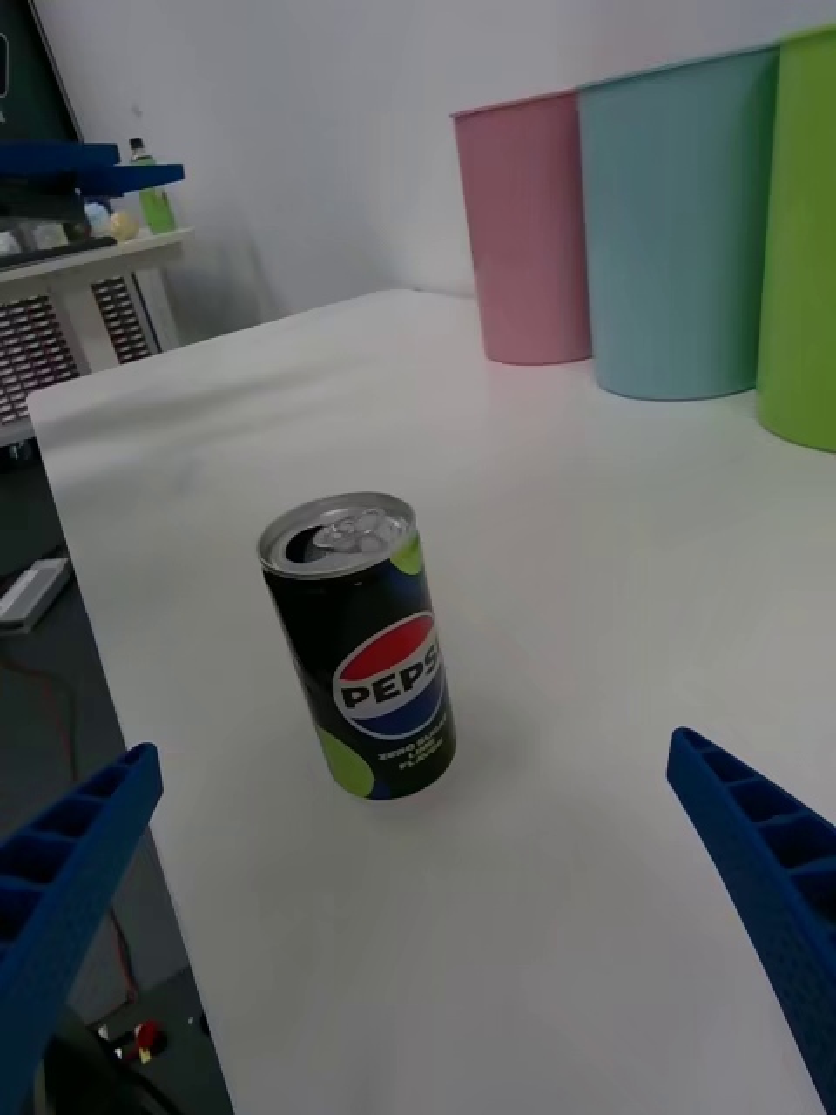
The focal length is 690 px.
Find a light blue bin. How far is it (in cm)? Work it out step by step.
Location: (674, 187)
Endpoints: (679, 65), (679, 398)
Apparent size = 398 - 65 = 333 px
Physical size ≈ 21.5 cm
Depth = focal length * physical size / apparent size = 690 * 21.5 / 333 = 44.5 cm
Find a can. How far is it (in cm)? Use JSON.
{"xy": [352, 598], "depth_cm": 20.5}
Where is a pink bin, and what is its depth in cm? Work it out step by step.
Location: (523, 195)
Endpoints: (514, 103), (549, 364)
Apparent size = sqrt((549 - 514)^2 + (364 - 103)^2) = 263 px
Physical size ≈ 21.9 cm
Depth = focal length * physical size / apparent size = 690 * 21.9 / 263 = 57.5 cm
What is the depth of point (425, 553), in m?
0.399
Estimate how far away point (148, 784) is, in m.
0.141
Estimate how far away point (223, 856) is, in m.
0.243
